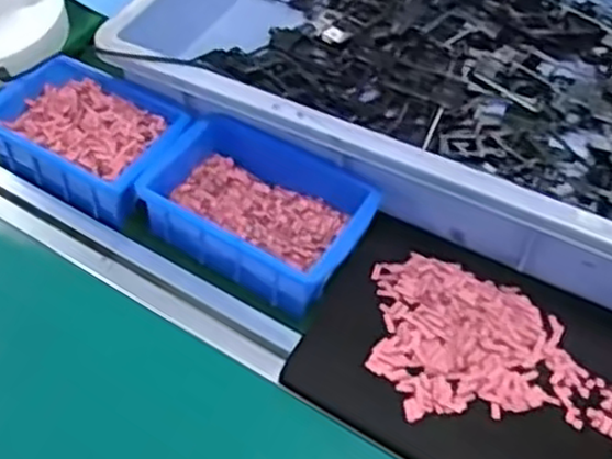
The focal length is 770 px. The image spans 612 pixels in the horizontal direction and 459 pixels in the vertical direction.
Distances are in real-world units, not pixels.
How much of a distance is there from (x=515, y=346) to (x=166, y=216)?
23.4 centimetres

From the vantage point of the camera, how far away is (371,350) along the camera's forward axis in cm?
50.0

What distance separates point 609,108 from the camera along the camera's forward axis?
635 millimetres

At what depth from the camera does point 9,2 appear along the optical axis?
65.3 cm

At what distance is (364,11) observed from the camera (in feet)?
2.251

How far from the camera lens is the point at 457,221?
54.2 cm

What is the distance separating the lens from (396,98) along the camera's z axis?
0.628 meters

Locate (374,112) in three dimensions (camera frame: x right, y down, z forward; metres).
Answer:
(0.051, -0.093, 0.620)

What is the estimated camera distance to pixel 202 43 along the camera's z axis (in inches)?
27.67

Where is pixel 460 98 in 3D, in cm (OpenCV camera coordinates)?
(11.7, -10.4, 62.9)

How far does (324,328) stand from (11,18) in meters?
0.393

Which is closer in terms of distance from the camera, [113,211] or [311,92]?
[113,211]

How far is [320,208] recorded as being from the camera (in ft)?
1.852

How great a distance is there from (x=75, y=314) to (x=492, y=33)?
44.0 centimetres

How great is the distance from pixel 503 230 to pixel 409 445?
0.504ft

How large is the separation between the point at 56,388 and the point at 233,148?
0.955 ft

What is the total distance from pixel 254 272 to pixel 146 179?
97 millimetres

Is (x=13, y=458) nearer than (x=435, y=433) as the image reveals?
No

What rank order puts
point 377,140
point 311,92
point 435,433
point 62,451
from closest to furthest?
point 435,433 < point 377,140 < point 311,92 < point 62,451

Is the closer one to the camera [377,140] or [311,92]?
[377,140]

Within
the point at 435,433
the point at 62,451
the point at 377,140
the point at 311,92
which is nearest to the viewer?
the point at 435,433

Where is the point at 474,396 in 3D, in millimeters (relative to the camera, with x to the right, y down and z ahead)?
(94, 96, 489)

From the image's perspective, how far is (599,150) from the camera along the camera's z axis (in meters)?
0.603
